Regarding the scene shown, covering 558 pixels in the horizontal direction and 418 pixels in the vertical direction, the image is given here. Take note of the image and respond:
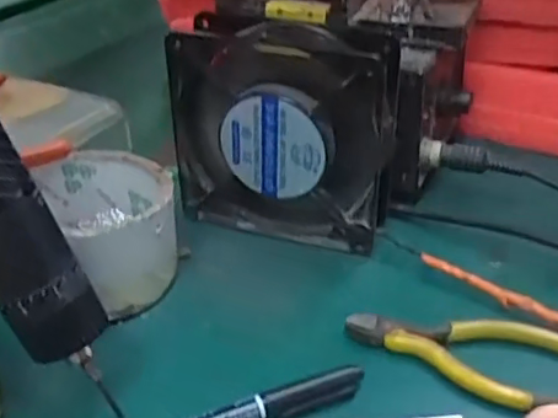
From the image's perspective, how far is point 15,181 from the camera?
10.19 inches

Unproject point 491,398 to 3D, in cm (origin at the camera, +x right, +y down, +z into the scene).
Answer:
(9.4, 8.5, 30.8)

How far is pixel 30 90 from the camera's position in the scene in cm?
44.7

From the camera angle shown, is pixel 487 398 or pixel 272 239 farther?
pixel 272 239

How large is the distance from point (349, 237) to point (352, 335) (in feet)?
0.230

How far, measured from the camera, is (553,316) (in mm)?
342

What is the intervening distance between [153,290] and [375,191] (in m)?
0.129

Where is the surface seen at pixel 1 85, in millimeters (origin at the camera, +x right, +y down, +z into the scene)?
(-175, -78, 450)

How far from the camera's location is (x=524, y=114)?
497mm

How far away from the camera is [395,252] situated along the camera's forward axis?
0.392 metres

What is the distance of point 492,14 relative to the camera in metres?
0.480

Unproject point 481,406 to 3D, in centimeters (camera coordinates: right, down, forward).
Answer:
(9.0, 8.8, 30.9)

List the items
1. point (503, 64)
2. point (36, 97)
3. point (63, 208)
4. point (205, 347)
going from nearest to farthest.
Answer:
point (205, 347), point (63, 208), point (36, 97), point (503, 64)

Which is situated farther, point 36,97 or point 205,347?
point 36,97

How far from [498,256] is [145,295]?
19.5 cm

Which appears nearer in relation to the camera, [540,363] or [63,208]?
[540,363]

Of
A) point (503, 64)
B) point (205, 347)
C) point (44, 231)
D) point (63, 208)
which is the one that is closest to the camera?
point (44, 231)

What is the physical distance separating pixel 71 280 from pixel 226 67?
152 mm

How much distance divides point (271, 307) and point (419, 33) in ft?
0.589

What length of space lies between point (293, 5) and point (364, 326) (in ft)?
0.657

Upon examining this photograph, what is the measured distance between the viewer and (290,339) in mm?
348

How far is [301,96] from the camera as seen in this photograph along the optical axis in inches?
14.45

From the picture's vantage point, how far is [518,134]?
19.73 inches
